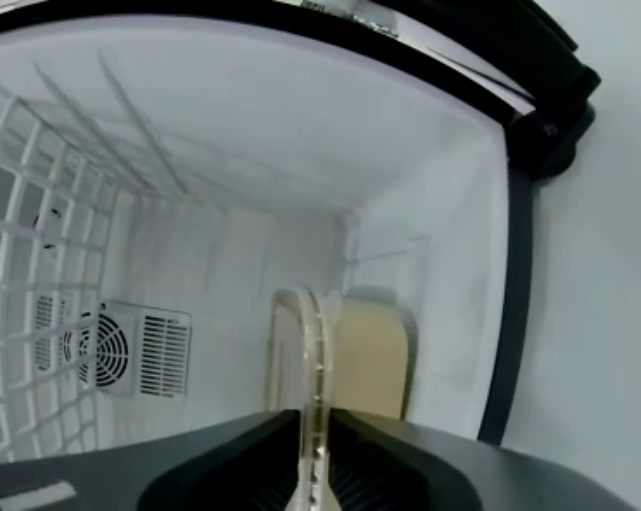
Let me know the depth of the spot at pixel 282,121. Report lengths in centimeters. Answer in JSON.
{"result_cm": 12}
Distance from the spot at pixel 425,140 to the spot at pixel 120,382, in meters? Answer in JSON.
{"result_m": 0.34}
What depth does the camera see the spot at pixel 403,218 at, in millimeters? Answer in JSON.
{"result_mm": 172}
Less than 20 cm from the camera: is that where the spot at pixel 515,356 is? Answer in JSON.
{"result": true}
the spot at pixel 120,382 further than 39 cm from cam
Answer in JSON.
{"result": false}
